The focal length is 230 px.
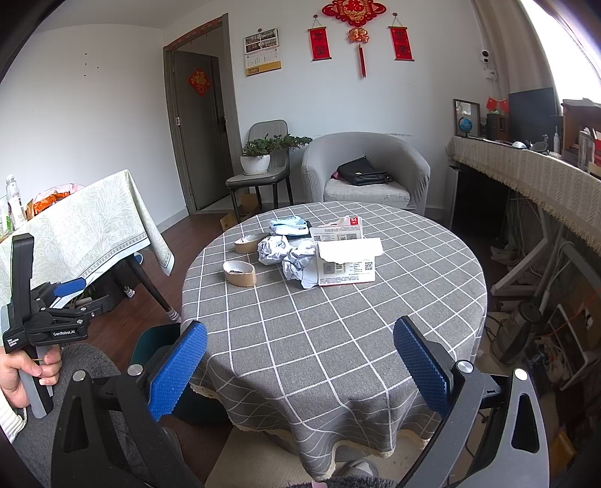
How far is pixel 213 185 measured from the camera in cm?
269.1

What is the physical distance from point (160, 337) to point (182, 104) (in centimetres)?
252.4

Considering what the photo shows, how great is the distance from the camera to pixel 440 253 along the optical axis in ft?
1.06

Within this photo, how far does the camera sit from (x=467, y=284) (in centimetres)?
25.0

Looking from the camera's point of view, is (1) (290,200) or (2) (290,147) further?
(1) (290,200)

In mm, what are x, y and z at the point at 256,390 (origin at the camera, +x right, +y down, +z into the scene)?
(-40, 127, 185)

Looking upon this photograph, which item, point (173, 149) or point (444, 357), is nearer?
point (444, 357)

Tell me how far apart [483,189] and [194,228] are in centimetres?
243.3

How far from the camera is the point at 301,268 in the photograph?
11.32 inches

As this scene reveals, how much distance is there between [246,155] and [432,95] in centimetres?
145.3

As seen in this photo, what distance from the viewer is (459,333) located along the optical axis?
18.9 cm

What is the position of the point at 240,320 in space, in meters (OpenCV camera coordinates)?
(-0.069, 0.077, 0.253)

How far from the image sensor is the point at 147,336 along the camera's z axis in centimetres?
54.5

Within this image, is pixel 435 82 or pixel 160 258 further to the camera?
pixel 435 82

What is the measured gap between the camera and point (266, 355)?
0.21 metres

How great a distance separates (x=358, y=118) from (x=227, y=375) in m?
1.78

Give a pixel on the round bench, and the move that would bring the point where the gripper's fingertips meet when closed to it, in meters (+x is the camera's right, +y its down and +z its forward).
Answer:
[338, 338], offset (0.038, 0.049, 0.089)

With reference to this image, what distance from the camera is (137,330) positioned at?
907mm
